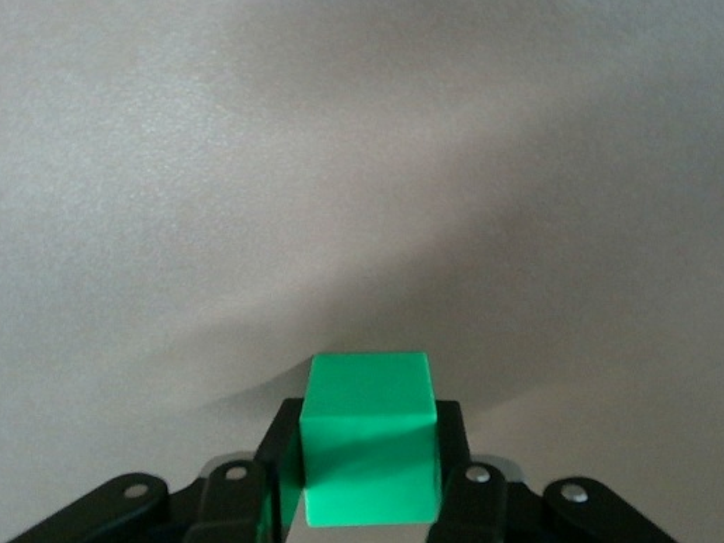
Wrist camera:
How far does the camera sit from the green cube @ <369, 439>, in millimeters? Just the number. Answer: 139
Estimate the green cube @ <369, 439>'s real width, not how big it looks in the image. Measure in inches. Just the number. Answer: 1.3
